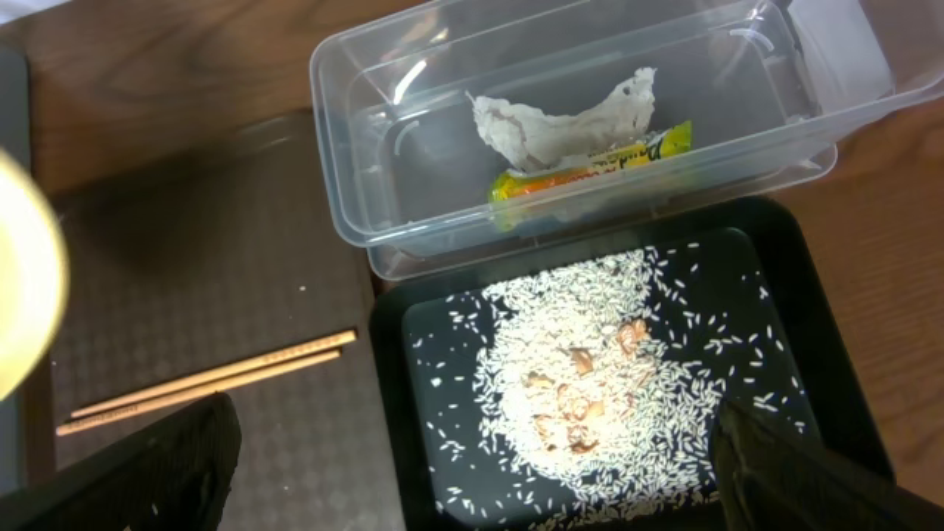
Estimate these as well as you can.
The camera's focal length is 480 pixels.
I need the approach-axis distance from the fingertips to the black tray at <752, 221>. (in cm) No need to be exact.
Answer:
Approx. 22 cm
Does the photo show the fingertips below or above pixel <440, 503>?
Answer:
Above
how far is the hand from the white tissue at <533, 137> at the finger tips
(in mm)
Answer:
Approx. 269 mm
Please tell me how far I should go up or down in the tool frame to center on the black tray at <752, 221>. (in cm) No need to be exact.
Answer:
3 cm down
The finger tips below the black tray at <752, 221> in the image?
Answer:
Yes
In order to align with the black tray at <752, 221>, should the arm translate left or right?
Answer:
Right
